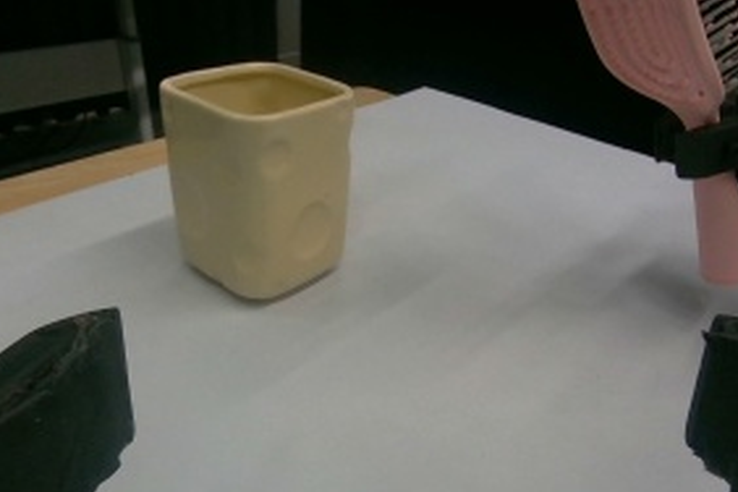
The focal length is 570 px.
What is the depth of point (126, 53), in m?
1.645
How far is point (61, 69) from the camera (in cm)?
158.0
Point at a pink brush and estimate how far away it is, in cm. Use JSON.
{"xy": [676, 48], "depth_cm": 24.7}
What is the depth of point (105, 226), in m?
0.388
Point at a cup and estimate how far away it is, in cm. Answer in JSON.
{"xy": [234, 134], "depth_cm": 26.5}
